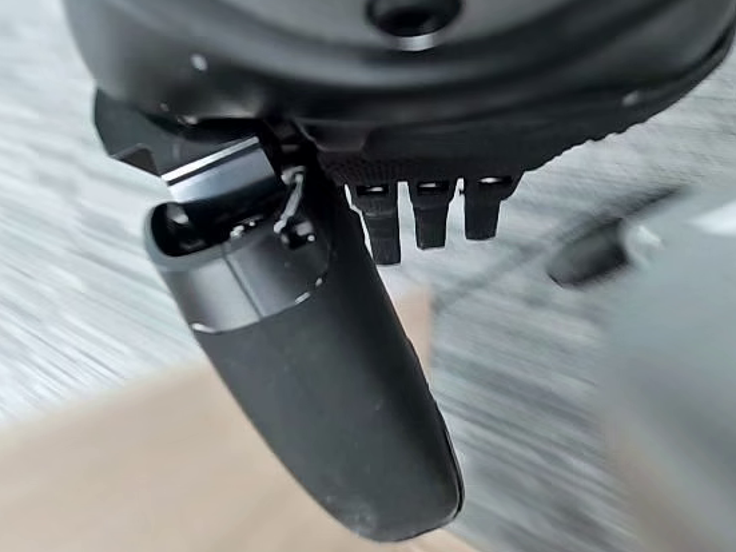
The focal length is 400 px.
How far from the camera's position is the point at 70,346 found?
1.181 m

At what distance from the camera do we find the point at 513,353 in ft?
1.978

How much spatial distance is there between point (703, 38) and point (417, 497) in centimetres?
7.7

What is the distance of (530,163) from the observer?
75 millimetres

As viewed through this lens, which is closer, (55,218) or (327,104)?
(327,104)

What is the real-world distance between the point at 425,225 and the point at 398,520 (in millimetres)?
118

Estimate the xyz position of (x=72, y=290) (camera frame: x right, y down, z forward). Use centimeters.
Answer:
(-81.0, 4.1, 113.8)

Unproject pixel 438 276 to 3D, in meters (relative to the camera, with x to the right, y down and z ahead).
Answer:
(0.114, 0.000, 0.647)

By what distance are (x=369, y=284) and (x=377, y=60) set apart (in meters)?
0.032

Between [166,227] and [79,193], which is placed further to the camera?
[79,193]

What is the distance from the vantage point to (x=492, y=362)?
62.1cm

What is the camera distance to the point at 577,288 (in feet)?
1.798

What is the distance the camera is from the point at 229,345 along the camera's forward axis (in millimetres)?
58

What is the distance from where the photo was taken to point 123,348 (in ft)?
3.410

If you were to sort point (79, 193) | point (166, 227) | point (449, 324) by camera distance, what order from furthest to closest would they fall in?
point (79, 193), point (449, 324), point (166, 227)

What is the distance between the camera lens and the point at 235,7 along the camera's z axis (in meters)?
0.042

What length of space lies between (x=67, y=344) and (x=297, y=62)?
4.720ft

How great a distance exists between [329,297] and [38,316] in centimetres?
156.8

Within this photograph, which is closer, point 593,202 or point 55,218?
point 593,202

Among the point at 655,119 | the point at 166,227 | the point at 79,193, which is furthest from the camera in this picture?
the point at 79,193

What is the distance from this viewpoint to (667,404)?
0.208 m

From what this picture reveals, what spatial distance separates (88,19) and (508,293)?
0.604 metres

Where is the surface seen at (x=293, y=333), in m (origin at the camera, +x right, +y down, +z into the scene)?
(-0.010, 0.008, 0.057)
